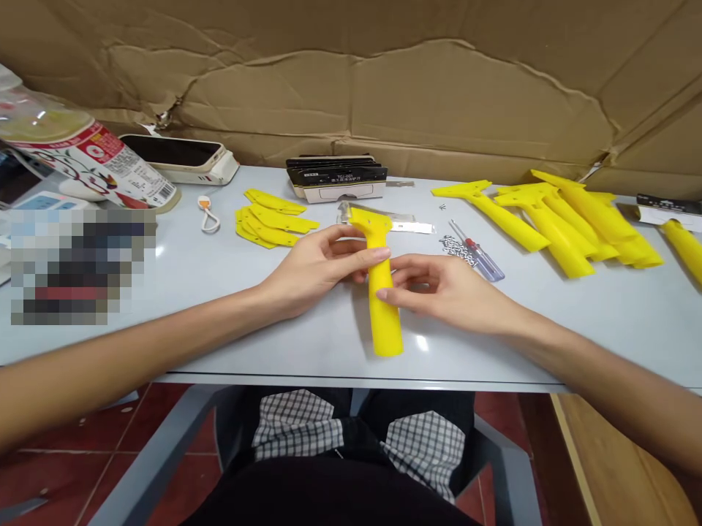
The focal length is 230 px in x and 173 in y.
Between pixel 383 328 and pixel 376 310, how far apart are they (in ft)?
0.074

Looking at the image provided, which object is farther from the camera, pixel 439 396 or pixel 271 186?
pixel 439 396

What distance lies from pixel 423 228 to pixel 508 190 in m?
0.162

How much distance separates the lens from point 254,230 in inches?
12.54

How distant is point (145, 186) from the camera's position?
0.307 meters

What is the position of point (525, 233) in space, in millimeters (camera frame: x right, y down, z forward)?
(236, -54, 295)

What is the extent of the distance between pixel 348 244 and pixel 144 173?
268 mm

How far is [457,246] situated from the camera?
0.305 metres

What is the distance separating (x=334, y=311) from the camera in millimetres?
263

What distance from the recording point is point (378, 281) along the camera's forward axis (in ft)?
0.739

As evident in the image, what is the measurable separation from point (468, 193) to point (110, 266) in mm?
495

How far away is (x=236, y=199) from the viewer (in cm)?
35.4

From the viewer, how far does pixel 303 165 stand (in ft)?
0.965

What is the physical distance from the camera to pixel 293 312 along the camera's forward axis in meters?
0.226

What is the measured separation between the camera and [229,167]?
0.363m

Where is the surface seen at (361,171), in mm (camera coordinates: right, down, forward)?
(14, -155, 296)

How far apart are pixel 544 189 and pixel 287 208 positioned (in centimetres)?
38.5

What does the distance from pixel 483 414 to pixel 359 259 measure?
119.3cm

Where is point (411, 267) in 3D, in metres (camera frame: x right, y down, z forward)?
(0.062, 0.006, 0.233)
